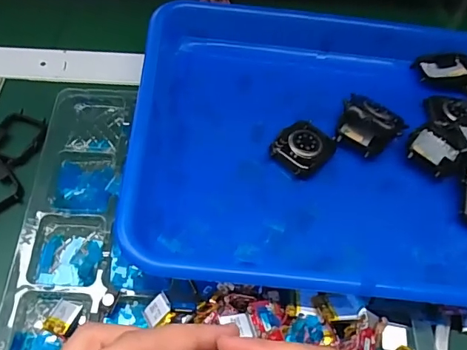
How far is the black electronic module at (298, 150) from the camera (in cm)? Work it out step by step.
Opposite edges: (280, 131), (323, 166)
Real span ≈ 3.9 cm
Span in the image = √((323 - 280)² + (166 - 131)²) = 55 px
Focal length ≈ 450 px
Depth = focal length × real span / span in the image = 450 × 3.9 / 55 = 31.9 cm
